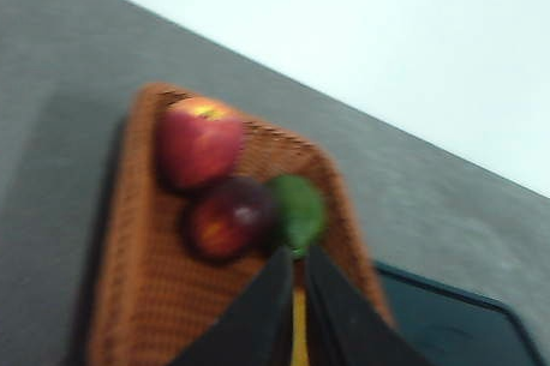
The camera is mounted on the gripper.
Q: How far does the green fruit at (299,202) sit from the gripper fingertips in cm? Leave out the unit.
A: 30.5
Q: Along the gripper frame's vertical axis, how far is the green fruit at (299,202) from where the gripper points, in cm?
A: down by 13.1
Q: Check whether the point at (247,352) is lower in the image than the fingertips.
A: yes
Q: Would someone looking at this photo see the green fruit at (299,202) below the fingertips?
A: no
